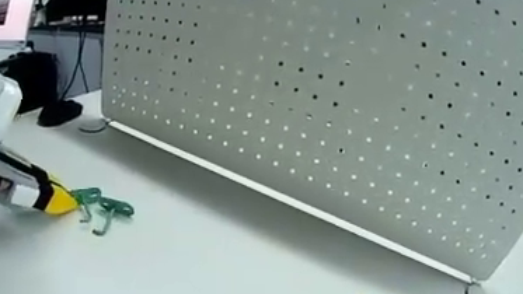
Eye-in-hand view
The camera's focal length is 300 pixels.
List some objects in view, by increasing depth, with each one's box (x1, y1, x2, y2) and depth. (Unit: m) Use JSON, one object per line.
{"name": "green plastic hook", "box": [93, 197, 135, 237], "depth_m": 0.325}
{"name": "green plastic hook", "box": [72, 188, 102, 223], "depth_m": 0.328}

